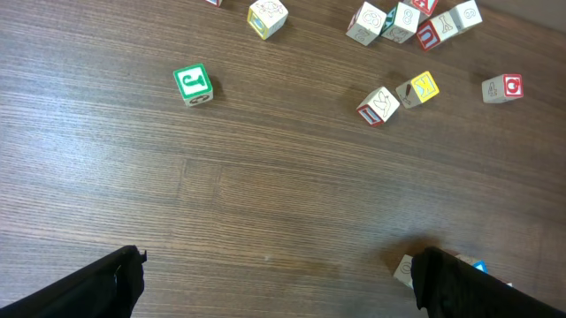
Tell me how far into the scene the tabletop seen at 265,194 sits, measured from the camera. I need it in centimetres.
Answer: 31 centimetres
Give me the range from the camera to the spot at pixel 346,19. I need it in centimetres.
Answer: 35 centimetres
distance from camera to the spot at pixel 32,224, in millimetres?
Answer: 266 millimetres
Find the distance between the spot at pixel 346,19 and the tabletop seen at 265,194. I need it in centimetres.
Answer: 24 centimetres
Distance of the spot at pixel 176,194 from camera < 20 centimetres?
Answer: no
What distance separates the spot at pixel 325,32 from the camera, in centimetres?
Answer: 34 centimetres
